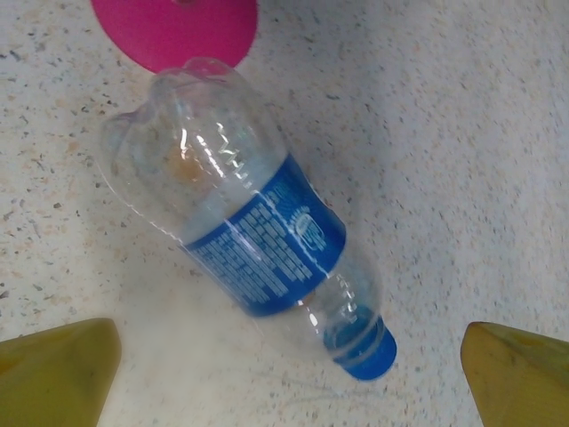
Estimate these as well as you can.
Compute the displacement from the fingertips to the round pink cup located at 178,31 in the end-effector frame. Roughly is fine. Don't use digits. fifty-two millimetres to the left, then seventy-five millimetres up, then one hundred nine millimetres forward
